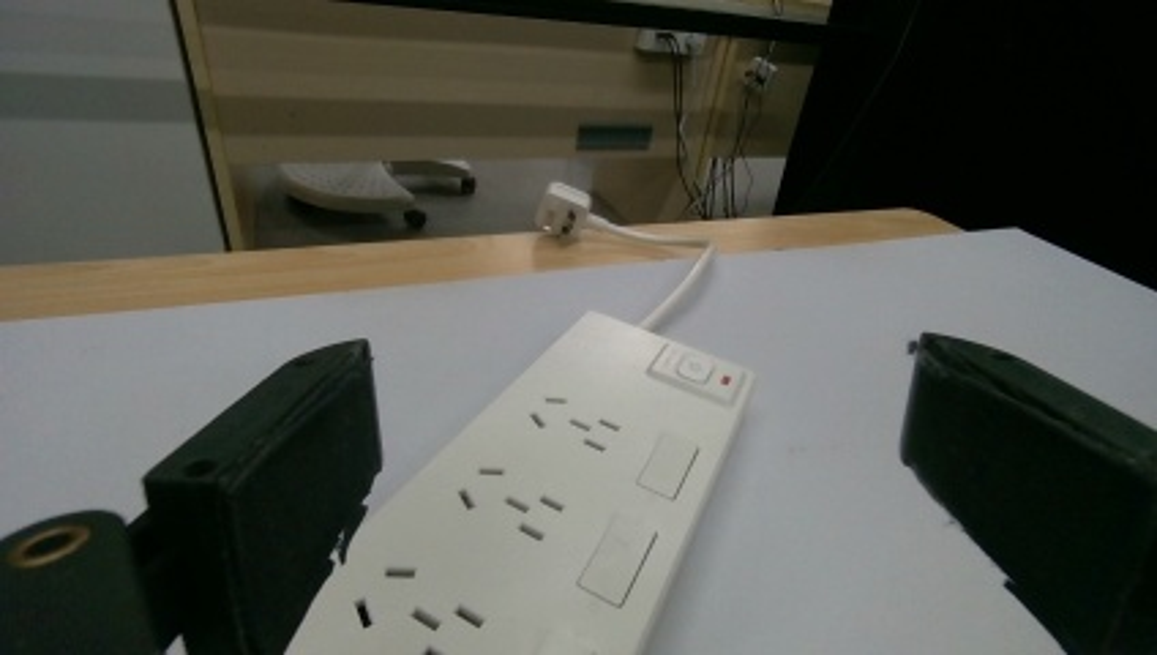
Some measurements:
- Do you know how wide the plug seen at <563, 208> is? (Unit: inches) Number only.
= 1.4
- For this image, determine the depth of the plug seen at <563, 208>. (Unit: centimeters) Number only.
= 43.6
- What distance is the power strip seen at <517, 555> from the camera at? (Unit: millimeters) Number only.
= 171
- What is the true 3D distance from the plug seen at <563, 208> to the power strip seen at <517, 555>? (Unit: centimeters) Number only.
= 30.5
